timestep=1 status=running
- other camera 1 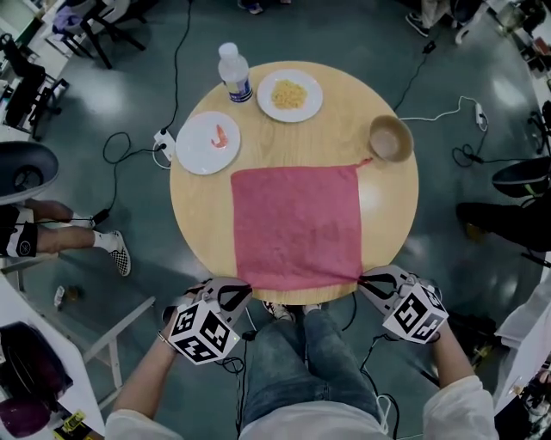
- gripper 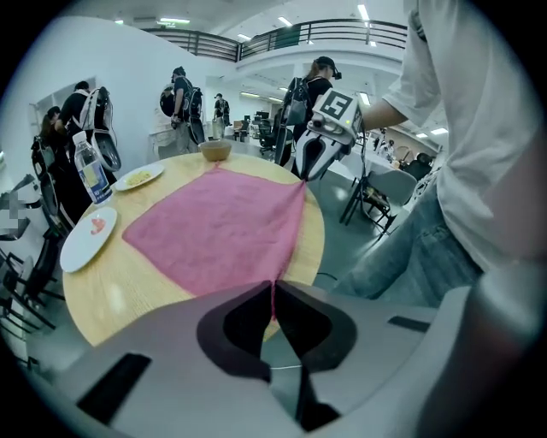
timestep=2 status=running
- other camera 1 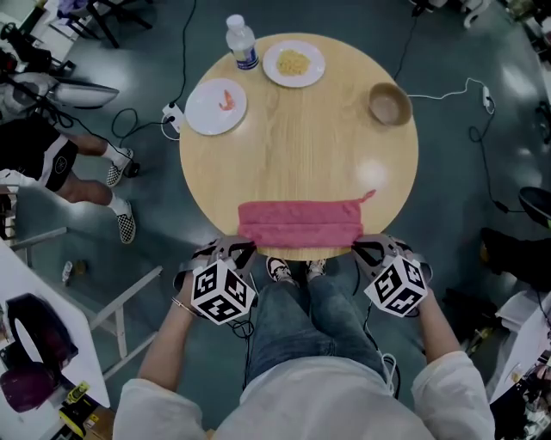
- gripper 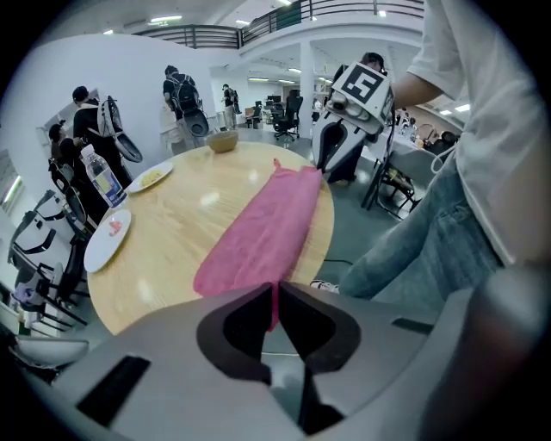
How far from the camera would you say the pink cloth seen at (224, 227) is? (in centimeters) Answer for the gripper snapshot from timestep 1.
The pink cloth seen at (224, 227) sits about 18.6 cm away.
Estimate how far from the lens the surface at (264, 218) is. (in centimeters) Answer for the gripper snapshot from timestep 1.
Close to 21.2 cm.
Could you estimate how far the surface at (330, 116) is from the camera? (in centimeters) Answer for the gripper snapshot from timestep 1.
The camera is 20.1 cm from the surface at (330, 116).
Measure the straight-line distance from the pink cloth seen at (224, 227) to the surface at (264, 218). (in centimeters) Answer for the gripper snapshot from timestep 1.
It's about 6.6 cm.
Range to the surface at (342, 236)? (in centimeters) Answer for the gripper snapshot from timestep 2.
It's 101.4 cm away.
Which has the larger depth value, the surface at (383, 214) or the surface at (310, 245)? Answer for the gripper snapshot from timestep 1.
The surface at (383, 214) sits farther back.
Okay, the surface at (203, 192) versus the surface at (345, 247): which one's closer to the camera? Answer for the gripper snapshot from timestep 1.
That would be the surface at (203, 192).
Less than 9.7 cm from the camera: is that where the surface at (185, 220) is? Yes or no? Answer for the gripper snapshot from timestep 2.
No.
